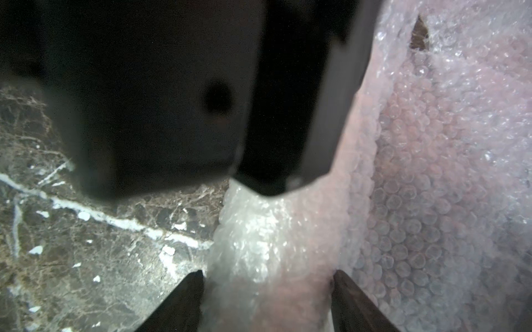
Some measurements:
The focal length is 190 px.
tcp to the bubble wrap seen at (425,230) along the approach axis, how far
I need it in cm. 3.4 cm more.
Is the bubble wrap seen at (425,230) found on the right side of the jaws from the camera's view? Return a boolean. true
